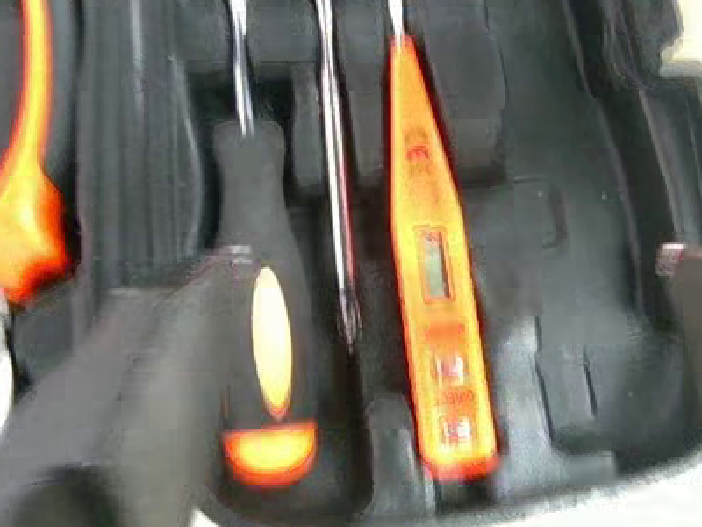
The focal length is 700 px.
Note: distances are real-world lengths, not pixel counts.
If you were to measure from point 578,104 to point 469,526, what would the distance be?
0.112 metres

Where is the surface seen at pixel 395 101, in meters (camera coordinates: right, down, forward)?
(0.011, -0.041, 0.172)

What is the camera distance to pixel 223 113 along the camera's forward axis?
172 mm

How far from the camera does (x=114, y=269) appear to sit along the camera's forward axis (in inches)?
6.02

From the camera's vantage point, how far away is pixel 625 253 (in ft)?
0.566

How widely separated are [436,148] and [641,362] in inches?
2.86

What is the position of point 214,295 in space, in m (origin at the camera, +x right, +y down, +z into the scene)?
(-0.024, 0.006, 0.127)

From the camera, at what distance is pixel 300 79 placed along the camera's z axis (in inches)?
6.86

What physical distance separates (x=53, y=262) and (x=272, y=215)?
4.8 cm

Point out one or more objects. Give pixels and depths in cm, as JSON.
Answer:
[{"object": "slim orange tester", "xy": [437, 304], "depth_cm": 15.6}]

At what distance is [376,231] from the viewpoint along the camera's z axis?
168 millimetres

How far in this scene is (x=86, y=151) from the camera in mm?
157

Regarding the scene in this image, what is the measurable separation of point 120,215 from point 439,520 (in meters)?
0.095

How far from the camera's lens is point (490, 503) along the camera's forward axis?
15.1cm

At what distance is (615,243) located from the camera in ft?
0.569
